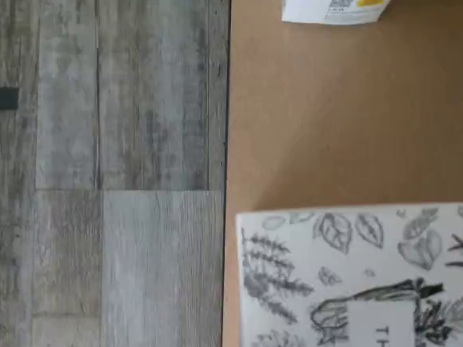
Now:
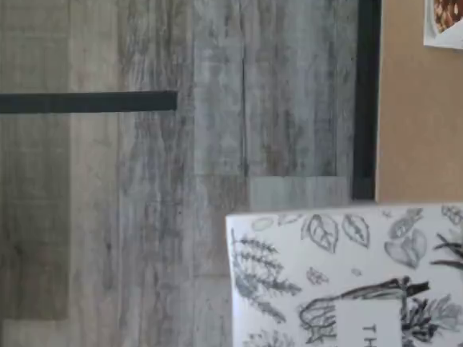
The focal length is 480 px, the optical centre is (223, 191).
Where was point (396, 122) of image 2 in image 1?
[248, 116]
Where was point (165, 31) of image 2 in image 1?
[7, 18]
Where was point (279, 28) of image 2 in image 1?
[140, 13]
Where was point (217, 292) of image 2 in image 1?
[60, 335]
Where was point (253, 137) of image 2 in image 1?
[108, 142]
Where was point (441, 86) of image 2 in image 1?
[303, 70]
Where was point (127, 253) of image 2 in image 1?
out of view
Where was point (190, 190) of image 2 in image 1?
[31, 207]
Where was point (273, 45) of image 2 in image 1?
[134, 33]
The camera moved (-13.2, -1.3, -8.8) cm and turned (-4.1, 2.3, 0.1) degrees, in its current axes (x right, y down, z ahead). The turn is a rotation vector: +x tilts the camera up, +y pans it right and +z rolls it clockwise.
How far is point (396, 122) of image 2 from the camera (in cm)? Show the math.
In image 1: (248, 116)
Lens distortion: small
With the camera's turn undone = (248, 116) rotated by (4.1, -2.3, -0.1) degrees = (229, 80)
Parallax in x = 229 − 396 = -167 px
Pixels from centre = 229 − 223 = 6 px
Depth = (focal length × move right − pixels from centre × move ahead) ÷ parallax = (480 × (-13.2) − 6 × (-8.8)) ÷ (-167) = (-6336 − (-52.8)) ÷ (-167) = -6283.2 ÷ (-167) = 37.6 cm
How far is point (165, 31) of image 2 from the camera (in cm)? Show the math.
In image 1: (7, 18)
Lens distortion: small
With the camera's turn undone = (7, 18) rotated by (4.1, -2.3, -0.1) degrees = (-24, -25)
Parallax in x = -24 − 165 = -189 px
Pixels from centre = -24 − 223 = -247 px
Depth = (focal length × move right − pixels from centre × move ahead) ÷ parallax = (480 × (-13.2) − (-247) × (-8.8)) ÷ (-189) = (-6336 − 2173.6) ÷ (-189) = -8509.6 ÷ (-189) = 45.0 cm
